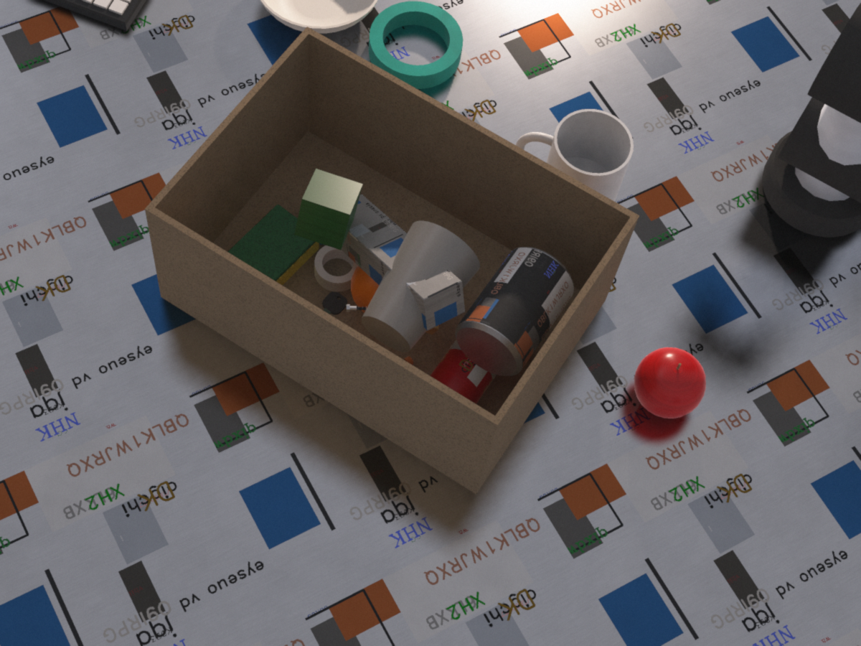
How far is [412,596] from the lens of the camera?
4.373 feet

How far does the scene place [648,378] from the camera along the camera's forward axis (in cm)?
139.7

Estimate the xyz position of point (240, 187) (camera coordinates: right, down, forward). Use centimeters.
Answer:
(-19.6, -13.9, 146.9)

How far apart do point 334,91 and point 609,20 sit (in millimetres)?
386

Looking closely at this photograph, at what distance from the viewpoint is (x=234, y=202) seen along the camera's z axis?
1477 mm

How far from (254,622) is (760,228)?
688mm

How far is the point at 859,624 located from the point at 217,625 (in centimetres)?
60.5

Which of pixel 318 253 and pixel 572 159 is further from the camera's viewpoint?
pixel 572 159

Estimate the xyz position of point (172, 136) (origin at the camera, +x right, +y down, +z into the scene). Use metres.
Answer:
(-0.280, -0.203, 1.545)

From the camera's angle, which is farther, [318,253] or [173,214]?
[318,253]

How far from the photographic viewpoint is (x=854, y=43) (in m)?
1.280

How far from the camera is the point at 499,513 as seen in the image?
1.377m

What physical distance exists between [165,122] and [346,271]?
270mm

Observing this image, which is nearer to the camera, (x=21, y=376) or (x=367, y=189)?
(x=21, y=376)

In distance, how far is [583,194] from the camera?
1357mm

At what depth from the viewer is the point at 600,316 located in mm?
1486

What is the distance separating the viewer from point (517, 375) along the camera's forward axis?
4.737 ft
